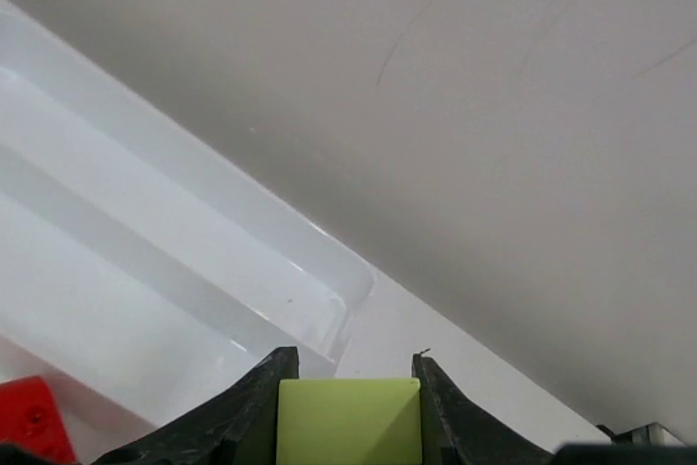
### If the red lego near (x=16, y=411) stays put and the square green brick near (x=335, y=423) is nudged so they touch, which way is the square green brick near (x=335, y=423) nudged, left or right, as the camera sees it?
left

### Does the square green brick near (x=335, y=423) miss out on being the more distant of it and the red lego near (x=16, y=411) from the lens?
yes

